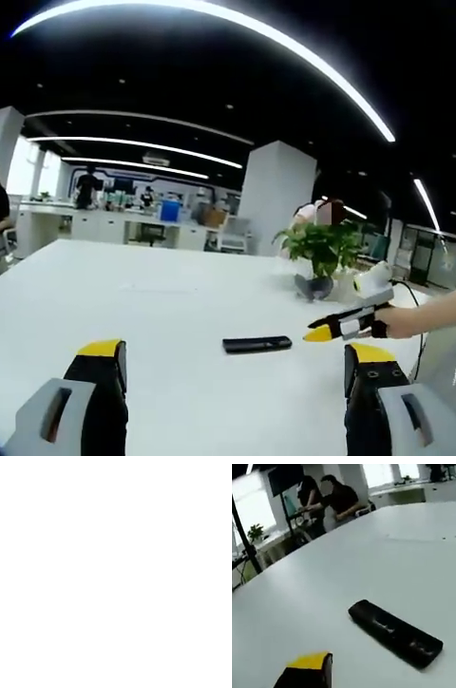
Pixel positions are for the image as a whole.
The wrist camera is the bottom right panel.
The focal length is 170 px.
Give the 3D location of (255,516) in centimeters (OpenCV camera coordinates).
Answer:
(-199.2, -119.8, 323.6)

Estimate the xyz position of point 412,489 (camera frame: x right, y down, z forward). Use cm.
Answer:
(100.5, -137.1, 232.9)

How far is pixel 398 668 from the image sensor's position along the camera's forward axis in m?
0.165

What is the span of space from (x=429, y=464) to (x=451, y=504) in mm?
2769

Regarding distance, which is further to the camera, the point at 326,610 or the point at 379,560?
the point at 379,560

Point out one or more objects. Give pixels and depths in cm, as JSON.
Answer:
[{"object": "remote", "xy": [395, 633], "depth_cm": 19.1}]

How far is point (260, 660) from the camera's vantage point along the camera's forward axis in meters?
0.259

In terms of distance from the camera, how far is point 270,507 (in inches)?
132.82

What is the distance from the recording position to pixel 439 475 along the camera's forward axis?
2525mm

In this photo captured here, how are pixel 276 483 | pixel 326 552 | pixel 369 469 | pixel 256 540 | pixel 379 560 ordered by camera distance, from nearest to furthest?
pixel 379 560 < pixel 326 552 < pixel 276 483 < pixel 256 540 < pixel 369 469

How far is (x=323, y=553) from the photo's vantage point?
2.087 ft

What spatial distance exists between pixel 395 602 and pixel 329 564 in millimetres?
286

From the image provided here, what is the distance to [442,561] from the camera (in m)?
0.305

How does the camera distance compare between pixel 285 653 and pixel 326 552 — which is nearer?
pixel 285 653

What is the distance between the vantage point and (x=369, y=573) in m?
0.373

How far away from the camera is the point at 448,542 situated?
36.4cm

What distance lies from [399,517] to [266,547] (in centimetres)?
163.6

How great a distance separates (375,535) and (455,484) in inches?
82.09
